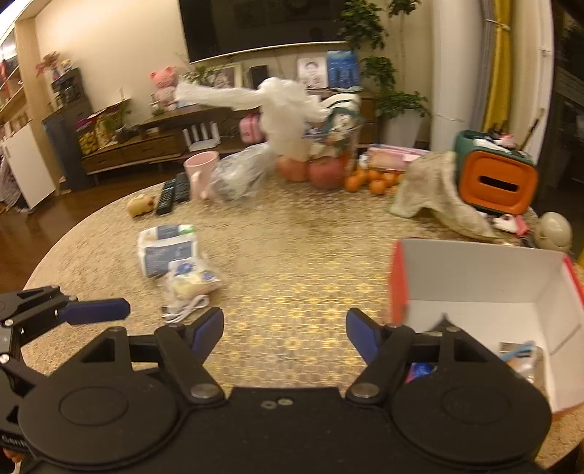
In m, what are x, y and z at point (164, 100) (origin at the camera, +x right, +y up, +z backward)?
(-0.987, 1.194, -1.786)

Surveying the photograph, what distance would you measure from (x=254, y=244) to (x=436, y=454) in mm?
464

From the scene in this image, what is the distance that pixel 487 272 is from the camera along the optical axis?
0.952 ft

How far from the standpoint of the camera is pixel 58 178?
2.226 m

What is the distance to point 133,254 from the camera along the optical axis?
0.512 metres

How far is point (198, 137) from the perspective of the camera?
1.902 metres

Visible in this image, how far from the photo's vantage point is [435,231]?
45.9cm

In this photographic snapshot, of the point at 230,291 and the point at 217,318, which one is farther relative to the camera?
the point at 230,291

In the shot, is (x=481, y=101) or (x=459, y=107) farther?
(x=459, y=107)

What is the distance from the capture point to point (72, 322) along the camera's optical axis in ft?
0.507

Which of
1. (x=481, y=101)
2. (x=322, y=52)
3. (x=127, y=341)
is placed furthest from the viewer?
(x=322, y=52)

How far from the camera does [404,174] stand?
21.29 inches

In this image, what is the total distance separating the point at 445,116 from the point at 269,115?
140.9 cm

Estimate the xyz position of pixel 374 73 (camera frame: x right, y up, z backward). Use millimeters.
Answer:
(555, 1116, -1401)

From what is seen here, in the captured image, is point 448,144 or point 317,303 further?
point 448,144

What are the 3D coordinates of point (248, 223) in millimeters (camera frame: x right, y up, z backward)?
(-78, 51, -539)

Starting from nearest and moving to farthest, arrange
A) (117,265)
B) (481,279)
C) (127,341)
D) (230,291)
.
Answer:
(127,341), (481,279), (230,291), (117,265)

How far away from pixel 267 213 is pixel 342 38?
1555mm

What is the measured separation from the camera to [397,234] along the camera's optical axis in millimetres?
465

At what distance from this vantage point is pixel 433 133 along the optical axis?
1469 mm

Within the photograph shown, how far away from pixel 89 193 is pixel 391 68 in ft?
9.063

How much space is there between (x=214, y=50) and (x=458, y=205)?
1.908m

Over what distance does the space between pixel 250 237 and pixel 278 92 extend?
0.275m
